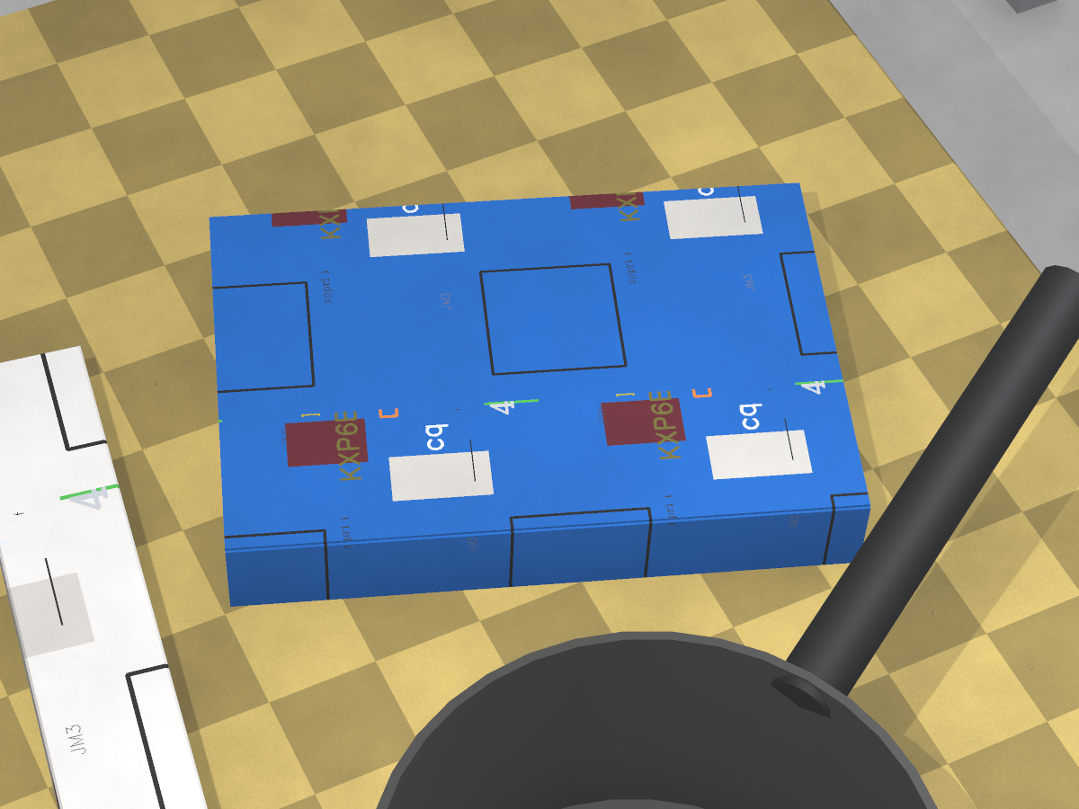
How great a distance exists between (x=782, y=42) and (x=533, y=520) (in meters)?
0.287

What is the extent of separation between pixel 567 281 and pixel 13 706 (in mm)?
249

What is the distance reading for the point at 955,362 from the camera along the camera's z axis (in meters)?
1.054

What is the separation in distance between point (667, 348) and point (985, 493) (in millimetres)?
125

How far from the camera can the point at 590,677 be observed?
87.2 cm

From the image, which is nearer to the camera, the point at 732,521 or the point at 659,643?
the point at 659,643

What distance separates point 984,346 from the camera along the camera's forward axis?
106.0cm

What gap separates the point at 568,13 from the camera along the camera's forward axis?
3.814 feet

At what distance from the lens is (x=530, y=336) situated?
1.013m

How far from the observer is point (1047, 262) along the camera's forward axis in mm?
2112

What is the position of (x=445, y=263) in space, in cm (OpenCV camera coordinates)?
(-3.4, -5.1, 103.3)

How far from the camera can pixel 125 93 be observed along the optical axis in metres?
1.127

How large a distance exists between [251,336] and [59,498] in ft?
0.315

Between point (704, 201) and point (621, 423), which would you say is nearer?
point (621, 423)

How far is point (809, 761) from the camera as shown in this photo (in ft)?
2.889

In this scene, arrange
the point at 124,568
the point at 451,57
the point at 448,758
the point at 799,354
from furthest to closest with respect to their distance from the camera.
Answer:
1. the point at 451,57
2. the point at 799,354
3. the point at 124,568
4. the point at 448,758

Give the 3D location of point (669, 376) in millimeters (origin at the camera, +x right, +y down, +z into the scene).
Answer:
(46, -10, 1004)
